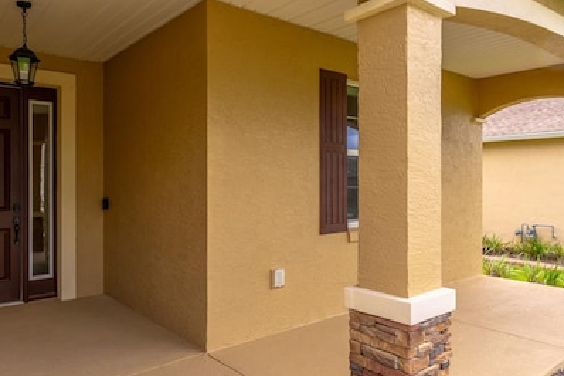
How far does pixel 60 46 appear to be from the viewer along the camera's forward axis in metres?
4.66

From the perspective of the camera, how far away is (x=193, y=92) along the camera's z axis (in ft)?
12.3

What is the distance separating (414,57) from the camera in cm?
222

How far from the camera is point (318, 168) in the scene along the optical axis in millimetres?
4417

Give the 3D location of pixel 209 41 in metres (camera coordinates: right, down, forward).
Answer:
(-0.60, -1.20, 3.58)

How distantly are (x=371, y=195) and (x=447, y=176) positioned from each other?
4.38 metres

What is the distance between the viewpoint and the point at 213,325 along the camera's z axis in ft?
11.9

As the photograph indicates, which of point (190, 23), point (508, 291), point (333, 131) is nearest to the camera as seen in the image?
point (190, 23)

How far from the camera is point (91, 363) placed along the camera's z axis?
11.0ft

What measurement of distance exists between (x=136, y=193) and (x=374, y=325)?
3.15 m

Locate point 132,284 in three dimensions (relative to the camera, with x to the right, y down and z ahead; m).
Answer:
(-1.64, 1.06, 4.73)

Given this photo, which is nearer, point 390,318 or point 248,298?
point 390,318

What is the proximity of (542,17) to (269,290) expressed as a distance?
3.05 m

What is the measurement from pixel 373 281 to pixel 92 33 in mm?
3685

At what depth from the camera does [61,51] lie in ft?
15.9

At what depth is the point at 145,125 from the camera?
175 inches

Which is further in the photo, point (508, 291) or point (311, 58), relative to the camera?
point (508, 291)

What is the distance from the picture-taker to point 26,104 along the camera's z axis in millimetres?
4963

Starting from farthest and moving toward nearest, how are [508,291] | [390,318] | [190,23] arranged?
[508,291] > [190,23] > [390,318]

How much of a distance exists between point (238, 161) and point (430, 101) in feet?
6.18

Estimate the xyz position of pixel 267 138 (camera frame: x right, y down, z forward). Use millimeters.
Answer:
(-141, -453, 3990)

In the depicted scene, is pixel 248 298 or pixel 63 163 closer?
pixel 248 298

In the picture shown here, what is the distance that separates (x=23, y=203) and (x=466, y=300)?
5.39 meters
